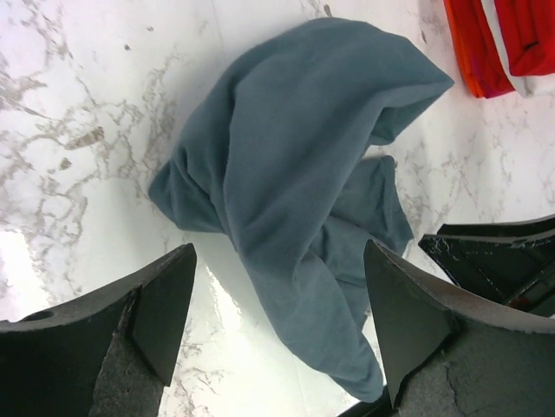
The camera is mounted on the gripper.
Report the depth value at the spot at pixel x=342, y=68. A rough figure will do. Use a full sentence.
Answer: The depth of the spot at pixel x=342, y=68 is 24 cm.
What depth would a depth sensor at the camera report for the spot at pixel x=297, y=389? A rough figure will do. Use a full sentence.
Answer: Seen from the camera, the spot at pixel x=297, y=389 lies at a depth of 31 cm.
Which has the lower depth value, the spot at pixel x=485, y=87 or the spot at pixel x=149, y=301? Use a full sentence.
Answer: Between the spot at pixel x=485, y=87 and the spot at pixel x=149, y=301, the one more in the foreground is the spot at pixel x=149, y=301.
